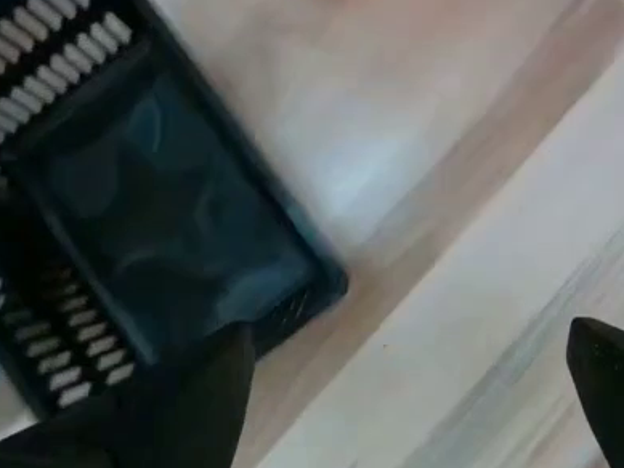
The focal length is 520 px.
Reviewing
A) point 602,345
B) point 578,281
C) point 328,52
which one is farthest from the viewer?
point 328,52

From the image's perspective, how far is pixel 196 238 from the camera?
0.742 feet

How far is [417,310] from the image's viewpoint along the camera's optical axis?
209 millimetres

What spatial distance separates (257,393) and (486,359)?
3.78 inches

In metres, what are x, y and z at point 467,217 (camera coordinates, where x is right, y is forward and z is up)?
(0.064, 0.208, 0.007)

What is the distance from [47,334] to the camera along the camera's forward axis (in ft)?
0.661

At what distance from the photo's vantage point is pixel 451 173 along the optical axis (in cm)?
21.0

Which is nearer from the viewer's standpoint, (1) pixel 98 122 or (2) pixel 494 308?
(2) pixel 494 308

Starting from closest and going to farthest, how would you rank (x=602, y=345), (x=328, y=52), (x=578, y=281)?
(x=602, y=345), (x=578, y=281), (x=328, y=52)

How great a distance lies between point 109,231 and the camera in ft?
0.765

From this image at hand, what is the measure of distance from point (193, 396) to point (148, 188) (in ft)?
0.549

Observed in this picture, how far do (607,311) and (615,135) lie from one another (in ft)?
0.233

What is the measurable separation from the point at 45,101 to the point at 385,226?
0.153m

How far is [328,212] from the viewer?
218 millimetres

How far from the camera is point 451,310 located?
0.678 feet

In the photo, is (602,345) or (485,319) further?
(485,319)

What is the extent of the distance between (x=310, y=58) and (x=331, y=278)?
10.7 cm

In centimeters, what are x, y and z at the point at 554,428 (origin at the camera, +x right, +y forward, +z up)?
(9.7, 19.6, -7.8)

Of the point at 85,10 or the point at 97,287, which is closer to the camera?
the point at 85,10

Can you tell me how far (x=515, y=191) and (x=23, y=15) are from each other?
0.639ft

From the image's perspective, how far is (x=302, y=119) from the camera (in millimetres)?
223

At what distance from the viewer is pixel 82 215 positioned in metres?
0.236

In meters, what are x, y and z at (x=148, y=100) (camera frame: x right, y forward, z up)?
(-0.070, 0.233, 0.057)
